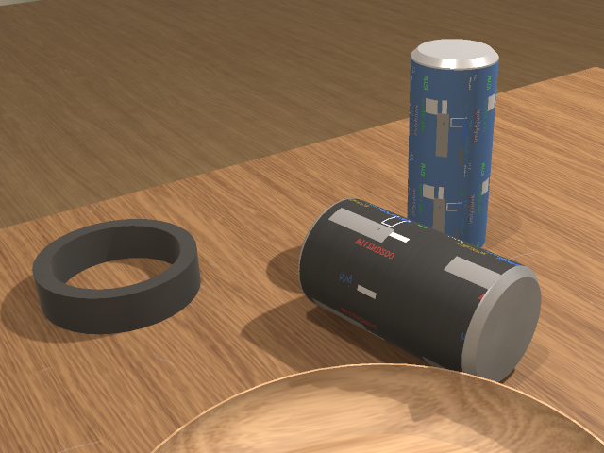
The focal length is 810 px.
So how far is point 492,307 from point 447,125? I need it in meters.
0.141
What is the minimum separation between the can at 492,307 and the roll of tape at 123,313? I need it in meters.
0.070
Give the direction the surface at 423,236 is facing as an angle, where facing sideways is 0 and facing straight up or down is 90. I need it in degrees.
88
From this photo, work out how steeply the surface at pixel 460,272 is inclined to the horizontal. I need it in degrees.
22
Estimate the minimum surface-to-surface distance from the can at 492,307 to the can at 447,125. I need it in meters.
0.038
